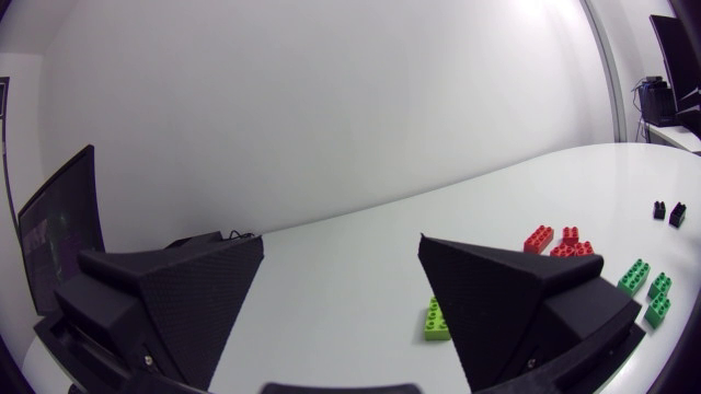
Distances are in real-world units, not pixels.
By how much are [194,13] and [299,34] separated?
1.463 feet

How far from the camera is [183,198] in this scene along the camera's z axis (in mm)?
815

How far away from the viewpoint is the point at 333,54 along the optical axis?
70.5 centimetres

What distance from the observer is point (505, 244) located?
35.5 centimetres

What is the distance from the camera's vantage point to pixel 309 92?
73.3 centimetres

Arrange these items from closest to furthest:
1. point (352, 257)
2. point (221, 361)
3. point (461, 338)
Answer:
1. point (461, 338)
2. point (221, 361)
3. point (352, 257)

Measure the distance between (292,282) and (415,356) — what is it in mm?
303

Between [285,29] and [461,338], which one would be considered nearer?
[461,338]

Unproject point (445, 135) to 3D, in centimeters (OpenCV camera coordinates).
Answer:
(34.5, -14.0, 74.7)

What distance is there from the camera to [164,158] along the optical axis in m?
0.784

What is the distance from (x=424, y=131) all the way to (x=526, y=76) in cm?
50.7

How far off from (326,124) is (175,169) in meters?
0.594

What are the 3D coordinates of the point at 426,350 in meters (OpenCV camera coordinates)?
(0.099, 0.195, 0.219)

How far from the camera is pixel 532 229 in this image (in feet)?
1.167

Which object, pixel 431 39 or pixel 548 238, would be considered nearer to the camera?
pixel 548 238

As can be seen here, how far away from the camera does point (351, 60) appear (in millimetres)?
709

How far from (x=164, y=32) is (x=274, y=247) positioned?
0.924 meters

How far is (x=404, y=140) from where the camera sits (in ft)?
2.480

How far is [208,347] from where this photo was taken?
61 millimetres

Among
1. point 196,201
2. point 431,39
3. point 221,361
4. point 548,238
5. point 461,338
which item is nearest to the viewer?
point 461,338

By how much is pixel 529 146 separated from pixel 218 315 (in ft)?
3.398

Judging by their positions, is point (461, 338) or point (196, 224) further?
point (196, 224)

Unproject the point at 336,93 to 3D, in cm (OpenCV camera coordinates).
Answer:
(-0.7, -25.9, 73.2)
